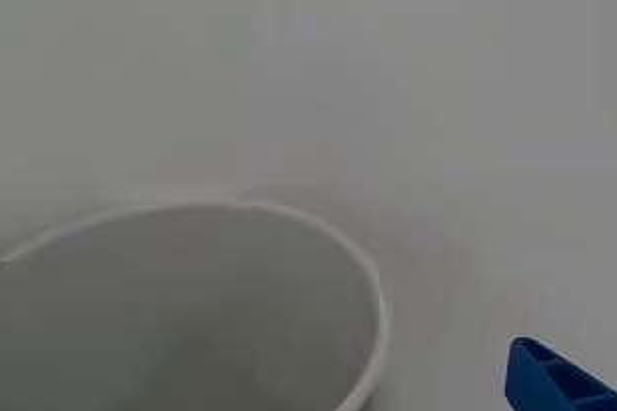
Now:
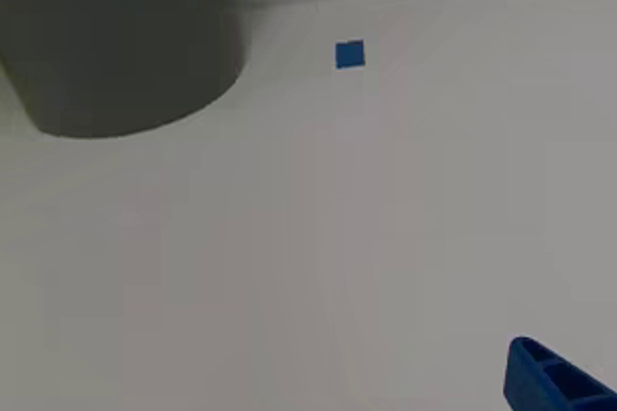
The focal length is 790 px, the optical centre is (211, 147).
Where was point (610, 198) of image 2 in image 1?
out of view
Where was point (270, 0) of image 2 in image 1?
out of view
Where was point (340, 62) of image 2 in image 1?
out of view
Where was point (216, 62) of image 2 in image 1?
out of view
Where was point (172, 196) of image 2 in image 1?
out of view
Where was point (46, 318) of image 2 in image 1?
out of view
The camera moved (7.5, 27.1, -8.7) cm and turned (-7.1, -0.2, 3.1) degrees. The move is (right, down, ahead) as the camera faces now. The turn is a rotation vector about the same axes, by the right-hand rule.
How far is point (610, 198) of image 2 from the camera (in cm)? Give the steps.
In image 1: out of view, so can't triangulate
Depth ≈ 36.0 cm
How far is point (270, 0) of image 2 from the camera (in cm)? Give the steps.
In image 1: out of view, so can't triangulate
Depth ≈ 63.1 cm
